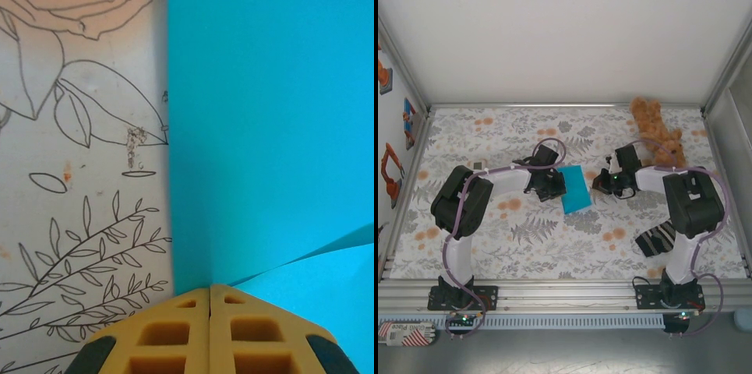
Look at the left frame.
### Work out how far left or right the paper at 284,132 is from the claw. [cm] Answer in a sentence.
The left/right displacement of the paper at 284,132 relative to the tool tip is 2.1cm to the right.

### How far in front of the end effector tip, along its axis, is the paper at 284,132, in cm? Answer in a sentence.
The approach-axis offset between the TCP and the paper at 284,132 is 1.7cm.

